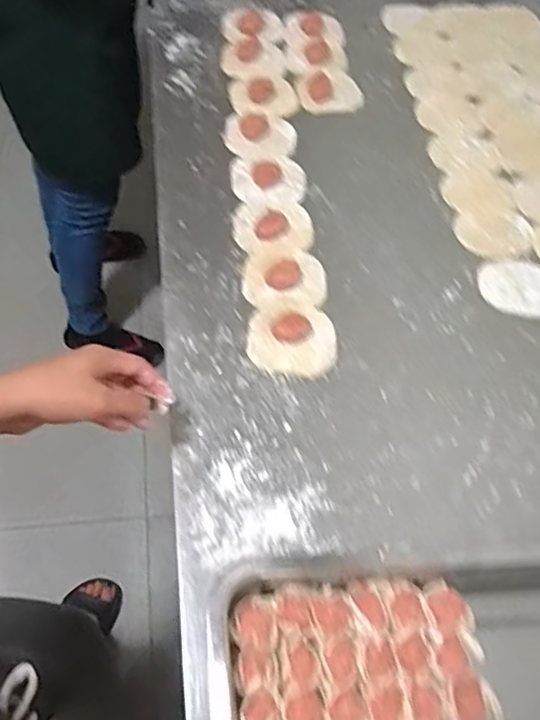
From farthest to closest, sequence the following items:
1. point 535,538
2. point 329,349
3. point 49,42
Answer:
point 49,42
point 329,349
point 535,538

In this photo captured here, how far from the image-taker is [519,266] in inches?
28.02

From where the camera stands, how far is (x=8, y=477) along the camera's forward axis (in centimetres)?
127.9

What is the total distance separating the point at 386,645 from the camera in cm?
48.4

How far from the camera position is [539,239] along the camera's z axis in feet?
2.405

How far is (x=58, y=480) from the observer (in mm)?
1307

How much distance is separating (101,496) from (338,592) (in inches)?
36.44

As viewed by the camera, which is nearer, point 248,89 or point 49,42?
point 248,89

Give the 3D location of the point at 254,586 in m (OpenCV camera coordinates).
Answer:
(-0.013, 0.168, 0.488)

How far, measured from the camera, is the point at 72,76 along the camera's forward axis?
96.3 centimetres

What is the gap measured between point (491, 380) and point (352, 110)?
39.9 centimetres

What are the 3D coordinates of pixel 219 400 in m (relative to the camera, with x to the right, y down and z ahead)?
(-0.048, 0.037, 0.597)

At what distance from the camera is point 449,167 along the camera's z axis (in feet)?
2.534

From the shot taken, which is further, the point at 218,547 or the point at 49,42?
the point at 49,42

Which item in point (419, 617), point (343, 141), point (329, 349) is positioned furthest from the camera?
point (343, 141)

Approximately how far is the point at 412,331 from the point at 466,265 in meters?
0.114

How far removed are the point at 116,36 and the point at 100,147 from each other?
0.606 ft

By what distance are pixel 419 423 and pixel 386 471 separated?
0.058m

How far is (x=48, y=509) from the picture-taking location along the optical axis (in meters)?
1.303

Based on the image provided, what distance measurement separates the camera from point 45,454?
1298mm

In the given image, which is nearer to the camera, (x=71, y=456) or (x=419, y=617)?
(x=419, y=617)

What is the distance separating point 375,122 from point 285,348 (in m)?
0.362

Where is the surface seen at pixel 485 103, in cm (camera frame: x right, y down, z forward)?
(28.3, -33.8, 83.8)
